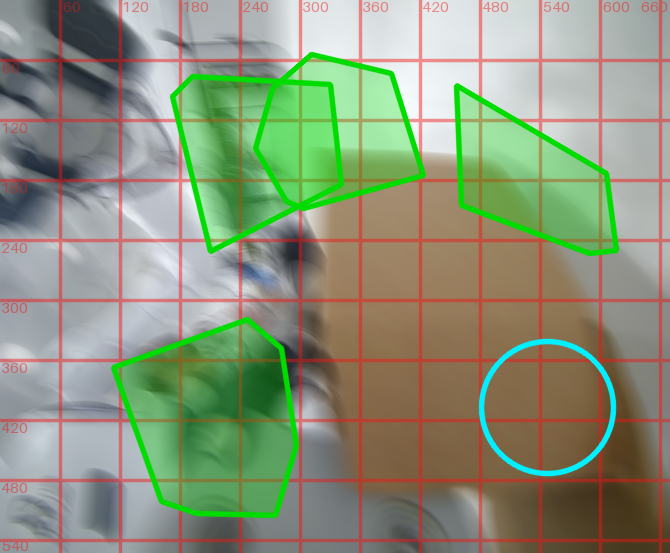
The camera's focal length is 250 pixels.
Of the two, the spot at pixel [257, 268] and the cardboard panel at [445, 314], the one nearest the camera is the cardboard panel at [445, 314].
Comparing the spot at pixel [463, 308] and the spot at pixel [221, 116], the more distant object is the spot at pixel [221, 116].
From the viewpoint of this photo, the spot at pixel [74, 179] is 0.17 m away.
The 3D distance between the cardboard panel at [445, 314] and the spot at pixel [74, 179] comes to 0.25 m.
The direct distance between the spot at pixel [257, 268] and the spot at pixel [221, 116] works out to 4.89 m.
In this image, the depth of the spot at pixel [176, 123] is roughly 5.33 m.
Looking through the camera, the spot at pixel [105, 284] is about 4.63 m away.
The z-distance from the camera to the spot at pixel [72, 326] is 3.79 m.
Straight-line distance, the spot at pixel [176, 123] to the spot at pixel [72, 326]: 4.46 m.
